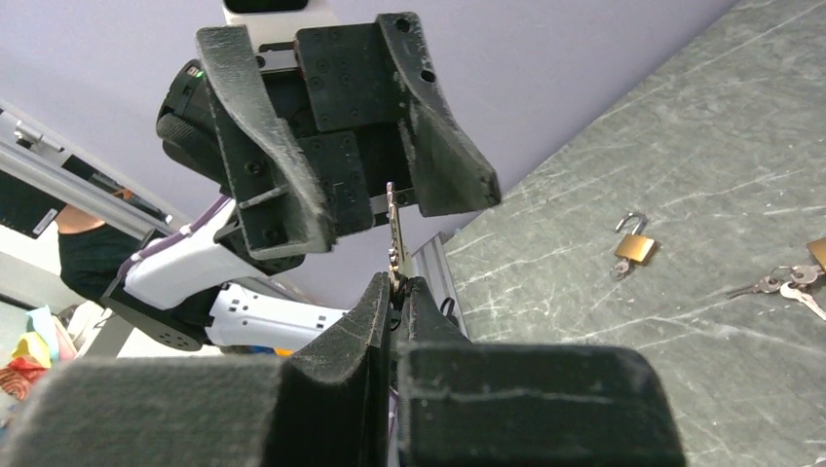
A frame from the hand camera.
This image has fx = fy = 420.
[request] Check whether the key at (767, 286) sits less than 0.8 metres away from the jaw tips. (yes/no)
[reply] Yes.
[request] find the forward offset of the brass padlock at (635, 248) from the fingertips along the gripper's axis
In meters, please. Number only.
[reply] 0.22
[request] distance left right from fingers to the brass padlock at (635, 248)? In meters, please. Number only. Positive means right.
[reply] +0.26
